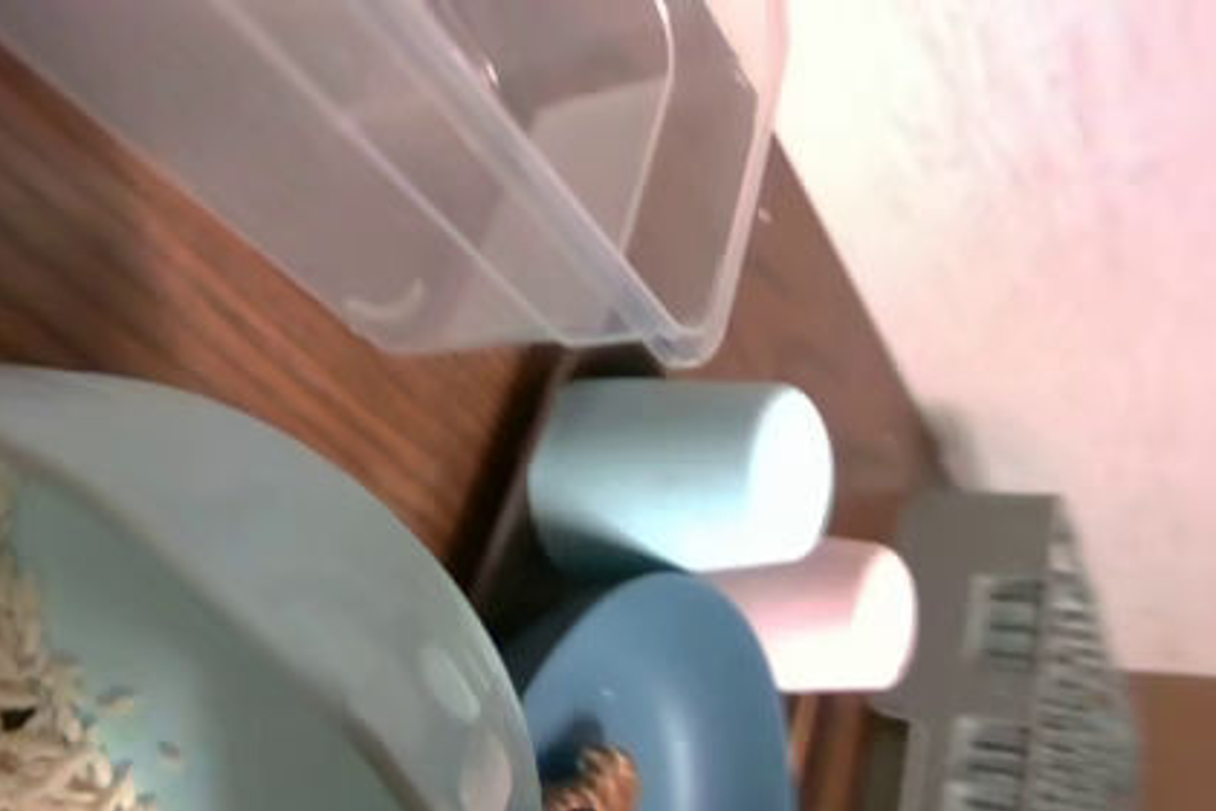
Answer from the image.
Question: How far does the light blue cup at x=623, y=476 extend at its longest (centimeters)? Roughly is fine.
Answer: 10 cm

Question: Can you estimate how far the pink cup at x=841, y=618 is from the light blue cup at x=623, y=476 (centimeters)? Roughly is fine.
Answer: 11 cm

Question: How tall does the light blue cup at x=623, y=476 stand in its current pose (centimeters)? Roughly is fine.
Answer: 9 cm

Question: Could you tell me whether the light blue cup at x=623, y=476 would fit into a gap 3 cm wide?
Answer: No

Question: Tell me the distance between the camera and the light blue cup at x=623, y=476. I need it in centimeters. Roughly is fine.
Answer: 31 cm

